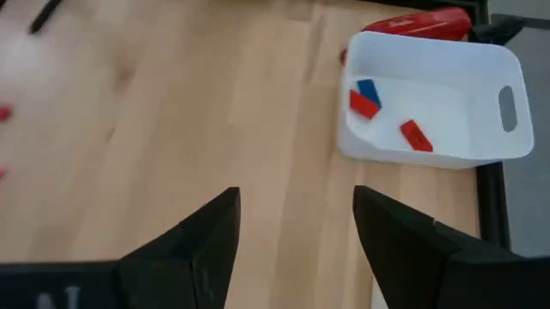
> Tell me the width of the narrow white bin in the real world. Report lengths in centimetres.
14.5 cm
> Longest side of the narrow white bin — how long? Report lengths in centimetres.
20.3 cm
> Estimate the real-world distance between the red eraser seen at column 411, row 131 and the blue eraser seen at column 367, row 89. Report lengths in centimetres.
8.0 cm
